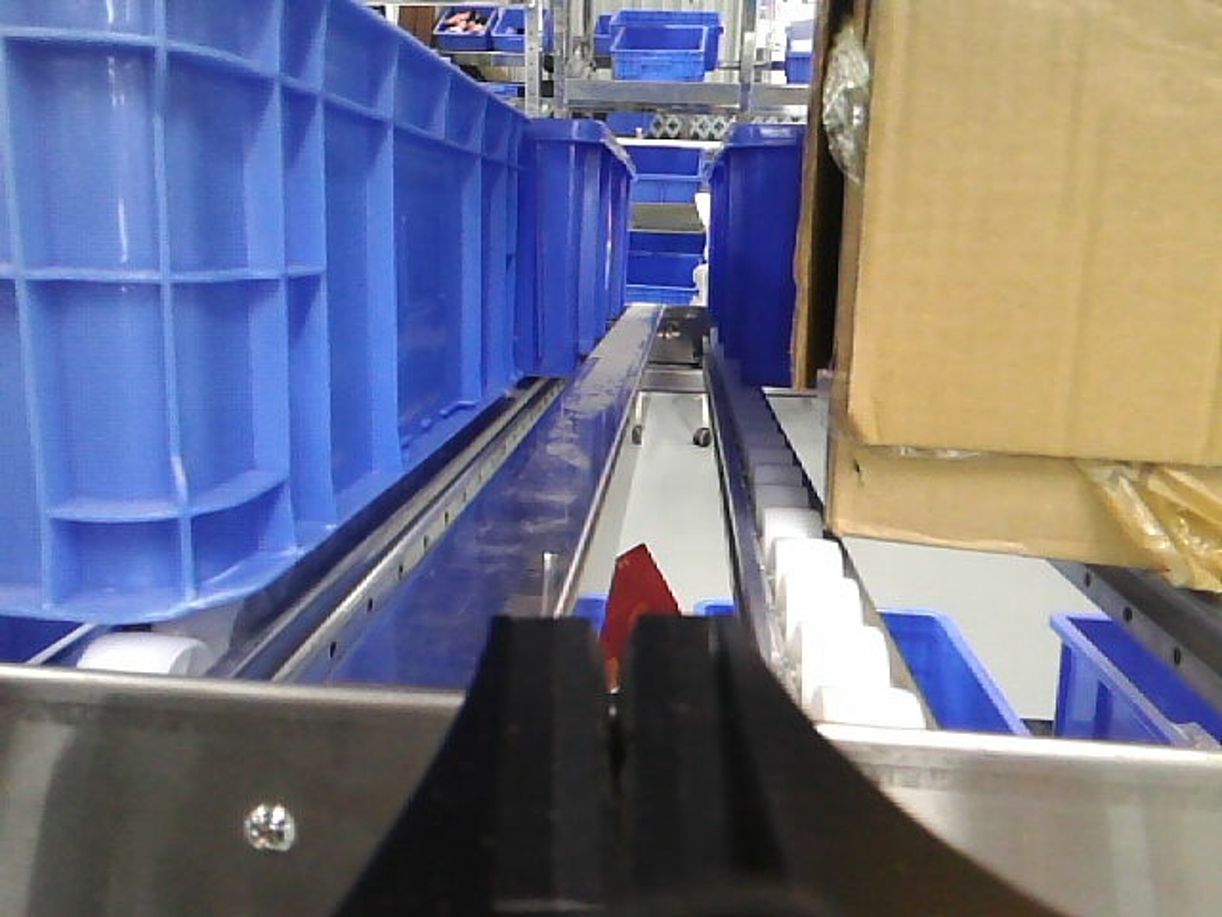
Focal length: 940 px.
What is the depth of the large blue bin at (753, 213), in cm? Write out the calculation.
Actual span ≈ 16.8 cm
Opposite edges: (744, 378), (759, 124)
Span in the image = √((759 - 744)² + (378 - 124)²) = 254 px
Distance from the camera = focal length × actual span / span in the image = 940 × 16.8 / 254 = 62.2 cm
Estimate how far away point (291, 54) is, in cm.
25.0
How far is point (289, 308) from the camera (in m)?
0.262
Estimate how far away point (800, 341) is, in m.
0.341
